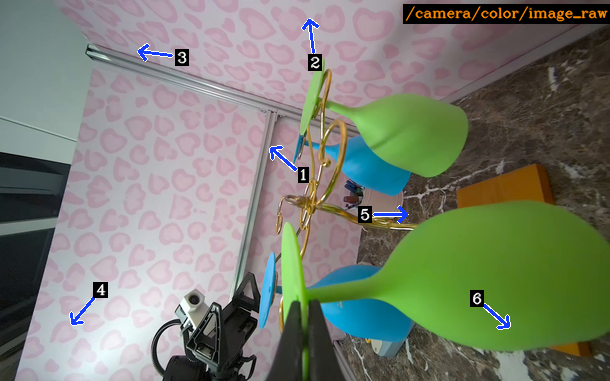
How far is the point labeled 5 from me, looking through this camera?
about 55.3 centimeters
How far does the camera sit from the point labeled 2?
about 40.7 centimeters
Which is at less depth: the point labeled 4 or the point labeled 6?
the point labeled 6
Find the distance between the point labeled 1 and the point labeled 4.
about 78.0 centimeters
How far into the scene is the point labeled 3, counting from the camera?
about 62.3 centimeters
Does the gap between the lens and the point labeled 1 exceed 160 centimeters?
nope
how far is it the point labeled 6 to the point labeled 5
about 48.3 centimeters
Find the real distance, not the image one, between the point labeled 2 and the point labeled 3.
about 54.2 centimeters
